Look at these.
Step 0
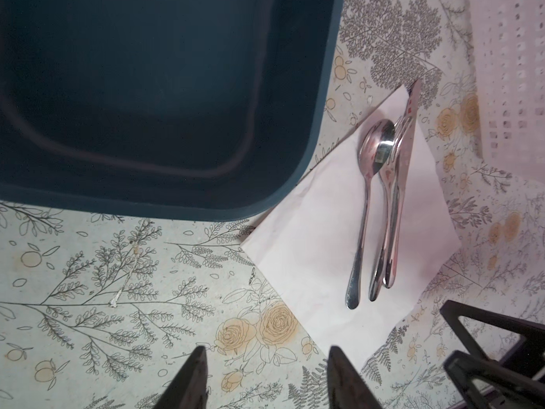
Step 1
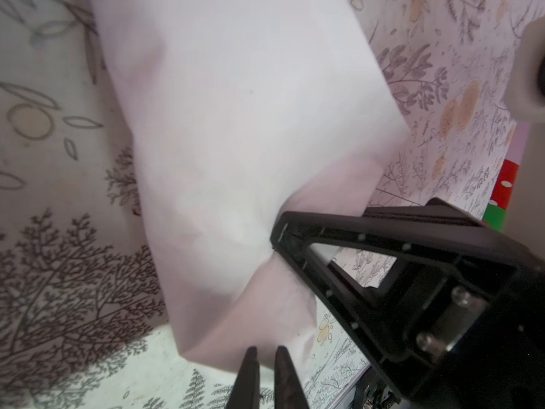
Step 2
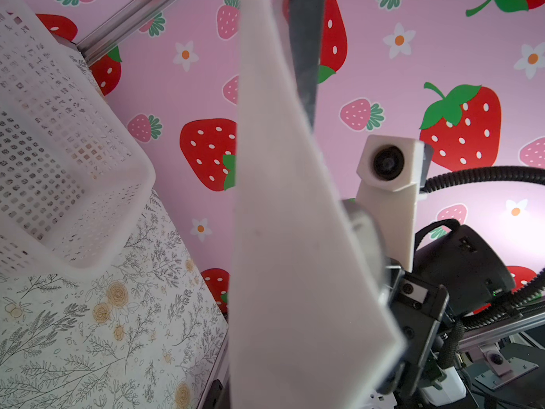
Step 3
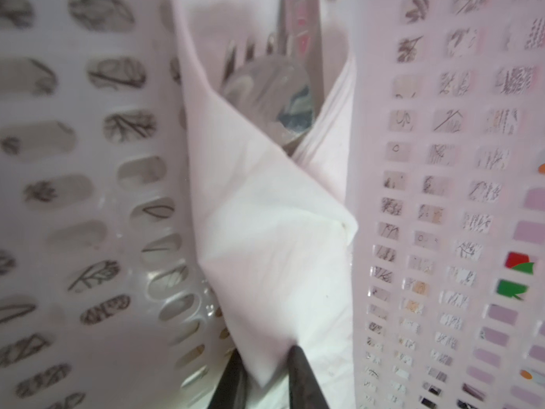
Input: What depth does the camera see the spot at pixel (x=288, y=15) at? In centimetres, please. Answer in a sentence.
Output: I'd estimate 6.6 cm.
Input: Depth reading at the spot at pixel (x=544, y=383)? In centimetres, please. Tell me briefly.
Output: Close to 9.7 cm.
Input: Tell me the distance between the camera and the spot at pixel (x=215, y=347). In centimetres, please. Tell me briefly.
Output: Depth: 9.5 cm.
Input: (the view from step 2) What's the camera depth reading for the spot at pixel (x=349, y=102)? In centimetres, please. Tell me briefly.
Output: Close to 59.9 cm.
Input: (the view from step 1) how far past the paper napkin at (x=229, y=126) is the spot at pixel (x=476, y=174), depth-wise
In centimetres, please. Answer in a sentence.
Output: The spot at pixel (x=476, y=174) is farther by 25.9 cm.
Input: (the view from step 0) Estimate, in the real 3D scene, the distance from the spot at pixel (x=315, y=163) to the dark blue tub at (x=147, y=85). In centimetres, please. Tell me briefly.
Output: Roughly 13.0 cm in a straight line.
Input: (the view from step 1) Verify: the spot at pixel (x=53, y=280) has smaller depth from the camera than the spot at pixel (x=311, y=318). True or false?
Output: true
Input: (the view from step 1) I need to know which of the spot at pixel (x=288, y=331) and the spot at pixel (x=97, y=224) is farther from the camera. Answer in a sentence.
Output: The more distant is the spot at pixel (x=288, y=331).
